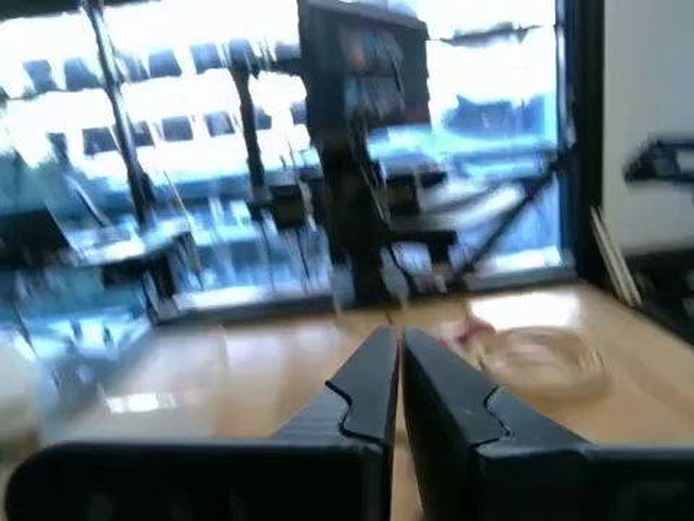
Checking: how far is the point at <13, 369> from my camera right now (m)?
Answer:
0.364 metres
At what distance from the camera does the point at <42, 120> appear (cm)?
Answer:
315.7 centimetres
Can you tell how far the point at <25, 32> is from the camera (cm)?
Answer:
304.4 centimetres
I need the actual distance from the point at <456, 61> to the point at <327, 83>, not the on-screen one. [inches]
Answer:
95.3 inches
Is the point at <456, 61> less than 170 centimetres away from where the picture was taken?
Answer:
No
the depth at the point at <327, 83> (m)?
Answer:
1.171 metres
